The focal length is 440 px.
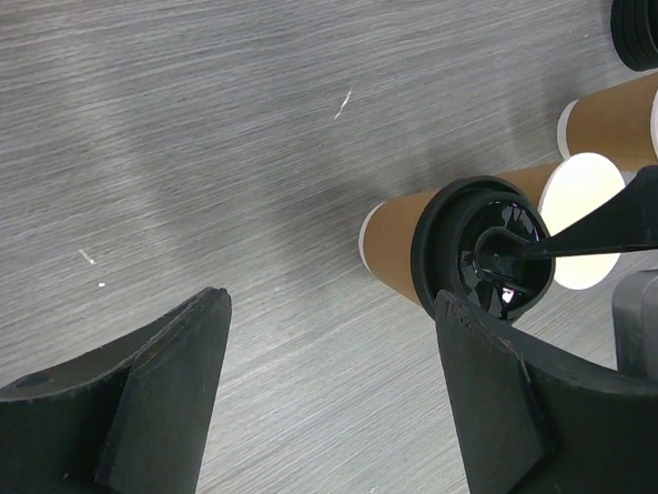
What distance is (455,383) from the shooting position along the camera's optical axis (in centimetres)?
12.3

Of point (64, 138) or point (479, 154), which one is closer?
point (64, 138)

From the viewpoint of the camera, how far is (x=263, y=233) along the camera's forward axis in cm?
28.7

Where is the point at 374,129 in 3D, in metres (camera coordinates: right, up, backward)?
(0.033, 0.084, -0.310)

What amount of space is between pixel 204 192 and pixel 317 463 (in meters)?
0.213

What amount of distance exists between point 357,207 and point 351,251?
1.26 inches

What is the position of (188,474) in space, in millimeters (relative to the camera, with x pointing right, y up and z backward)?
(-35, -57, -110)

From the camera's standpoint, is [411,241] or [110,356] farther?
[411,241]

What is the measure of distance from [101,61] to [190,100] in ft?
0.161

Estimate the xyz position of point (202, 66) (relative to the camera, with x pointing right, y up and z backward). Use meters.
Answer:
(-0.075, 0.108, -0.259)

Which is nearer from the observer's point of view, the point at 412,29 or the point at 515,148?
the point at 412,29

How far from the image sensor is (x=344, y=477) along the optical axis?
0.335 meters

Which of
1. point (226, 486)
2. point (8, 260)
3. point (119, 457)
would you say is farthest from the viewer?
point (226, 486)

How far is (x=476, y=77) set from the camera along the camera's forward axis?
34.0 cm

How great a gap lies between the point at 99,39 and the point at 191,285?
0.481 ft

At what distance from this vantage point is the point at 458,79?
0.334 meters

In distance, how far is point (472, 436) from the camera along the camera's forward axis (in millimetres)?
108

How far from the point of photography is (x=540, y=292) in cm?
23.0

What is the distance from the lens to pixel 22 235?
9.21 inches

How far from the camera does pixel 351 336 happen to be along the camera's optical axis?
322mm

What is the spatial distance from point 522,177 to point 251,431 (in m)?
0.253

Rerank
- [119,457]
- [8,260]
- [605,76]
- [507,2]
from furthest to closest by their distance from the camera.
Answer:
[605,76], [507,2], [8,260], [119,457]
